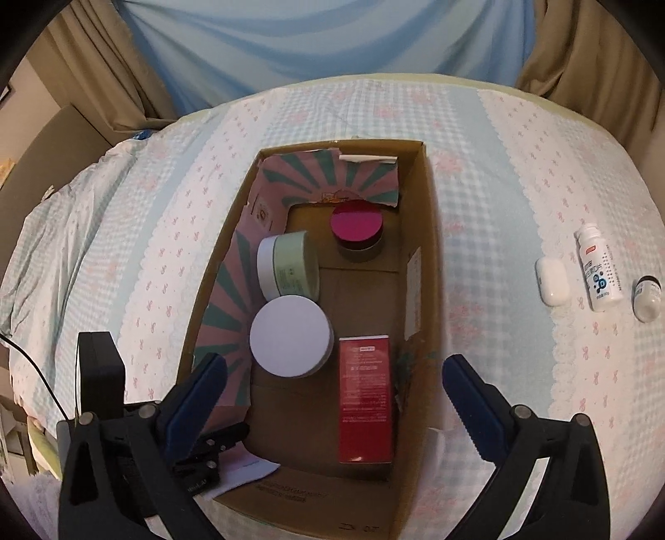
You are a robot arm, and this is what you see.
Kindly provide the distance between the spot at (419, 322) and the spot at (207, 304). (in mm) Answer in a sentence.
That's roughly 155 mm.
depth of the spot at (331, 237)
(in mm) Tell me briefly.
281 mm or so.
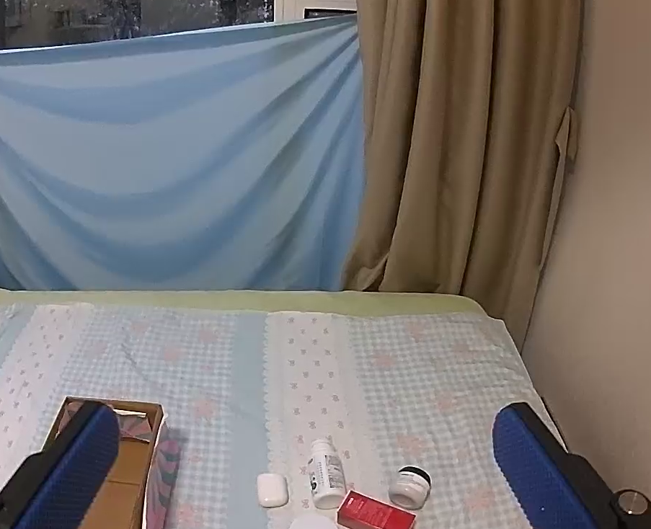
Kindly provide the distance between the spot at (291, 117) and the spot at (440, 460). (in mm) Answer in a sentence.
That's roughly 835 mm.
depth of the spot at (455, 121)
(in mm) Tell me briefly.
934 mm or so.
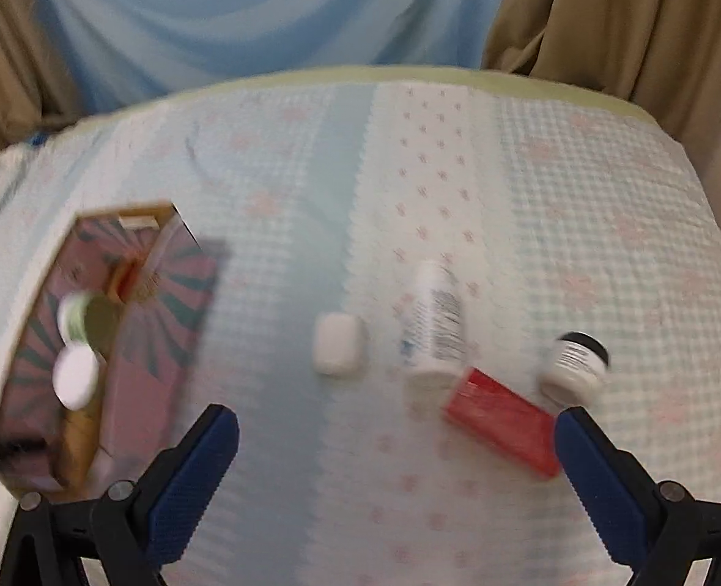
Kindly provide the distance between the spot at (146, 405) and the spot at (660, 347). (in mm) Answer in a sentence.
That's roughly 477 mm.
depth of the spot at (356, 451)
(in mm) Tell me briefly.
285 mm or so.
